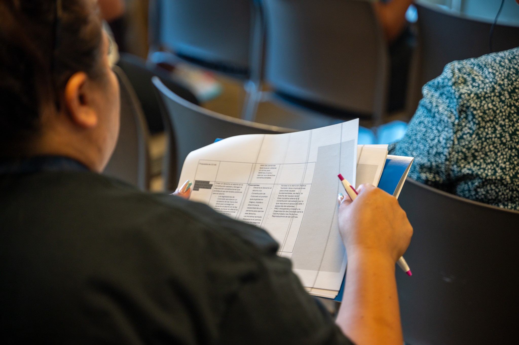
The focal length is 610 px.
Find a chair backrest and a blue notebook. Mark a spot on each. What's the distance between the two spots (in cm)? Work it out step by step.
Chair backrest: at (197, 130), depth ≈ 101.8 cm
Blue notebook: at (389, 185), depth ≈ 74.2 cm
Gap in the image plane ≈ 27.7 cm
Depth gap = 101.8 - 74.2 = 27.6 cm
Total distance = sqrt(gap in the image plane^2 + depth gap^2) = sqrt(27.7^2 + 27.6^2) = 39.1 cm
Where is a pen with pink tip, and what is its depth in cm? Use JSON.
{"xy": [352, 197], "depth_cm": 71.2}
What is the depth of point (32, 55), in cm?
53.2
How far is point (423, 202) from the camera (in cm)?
76.9
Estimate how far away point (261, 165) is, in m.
0.81
